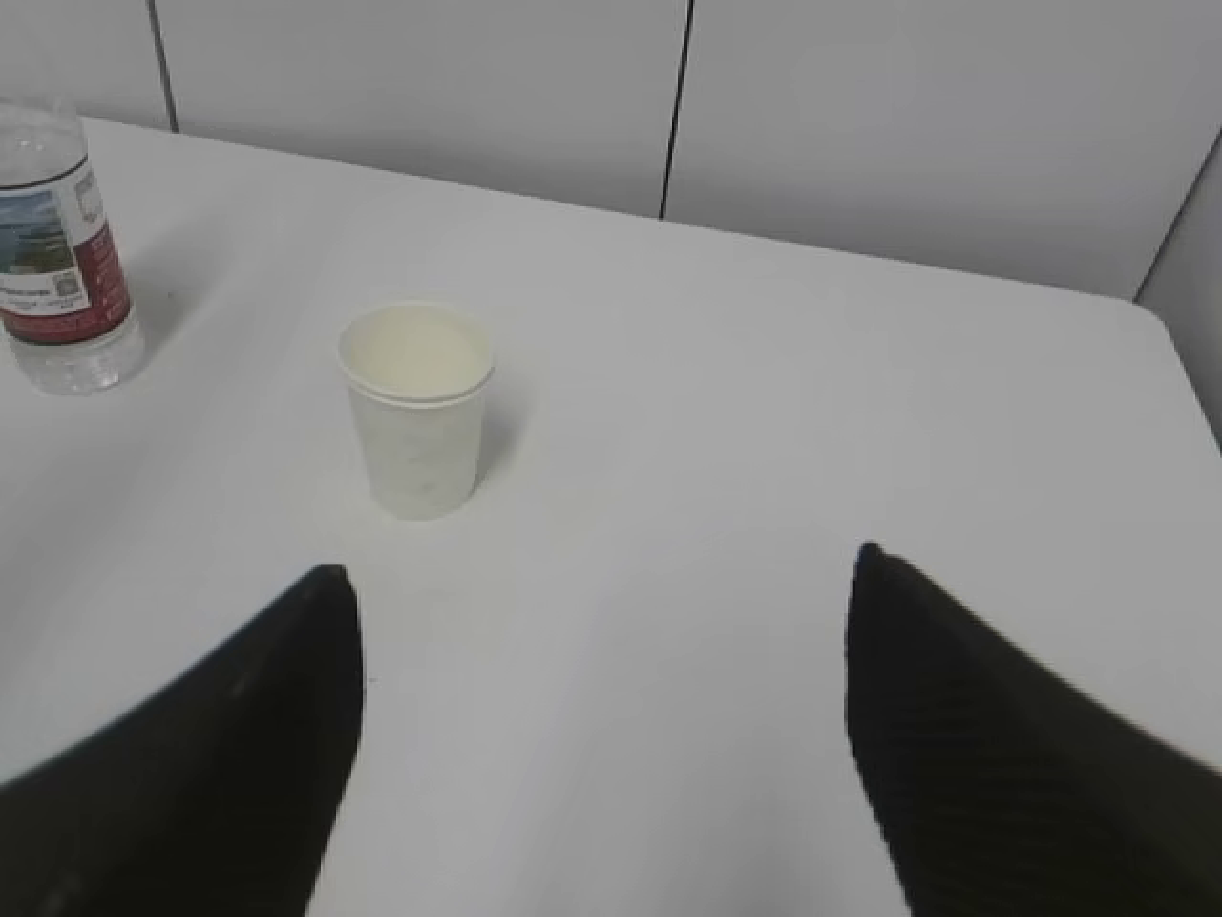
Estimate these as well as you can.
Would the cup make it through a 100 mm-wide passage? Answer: yes
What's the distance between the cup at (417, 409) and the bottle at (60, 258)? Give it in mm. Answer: 206 mm
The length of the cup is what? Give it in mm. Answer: 106 mm
